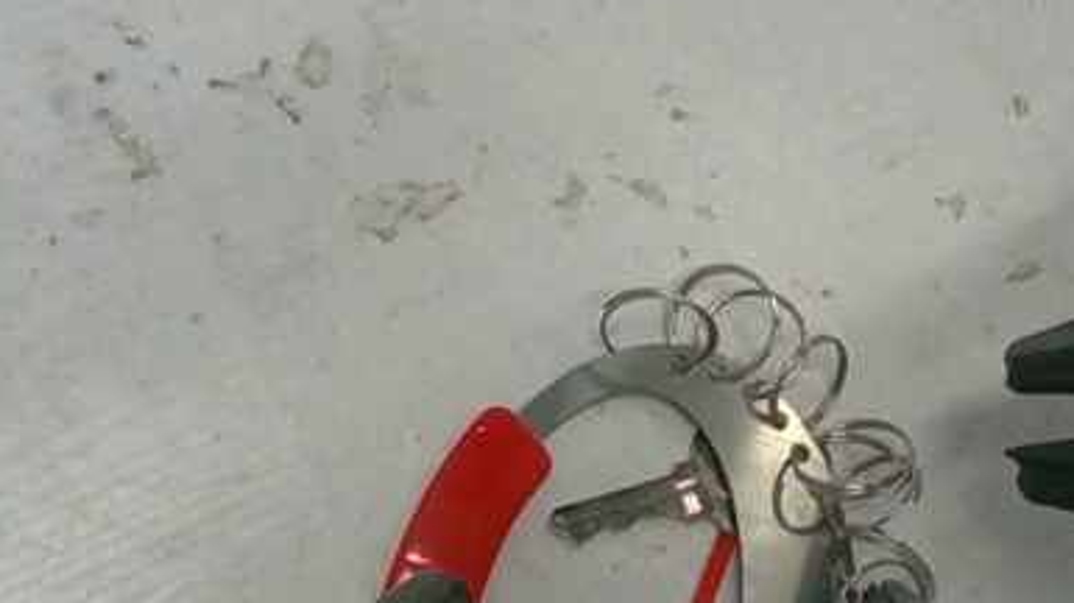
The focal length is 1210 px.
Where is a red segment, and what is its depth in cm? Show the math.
Position in the image: (492, 473)
Edges: (428, 489), (509, 533)
Span in pixels = √((509 - 428)² + (533 - 489)²) = 92 px
Physical span ≈ 1.7 cm
Distance from the camera = focal length · physical span / span in pixels = 1210 · 1.7 / 92 = 22.4 cm
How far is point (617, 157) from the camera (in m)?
0.255
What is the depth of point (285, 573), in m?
0.214
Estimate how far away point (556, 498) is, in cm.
23.6
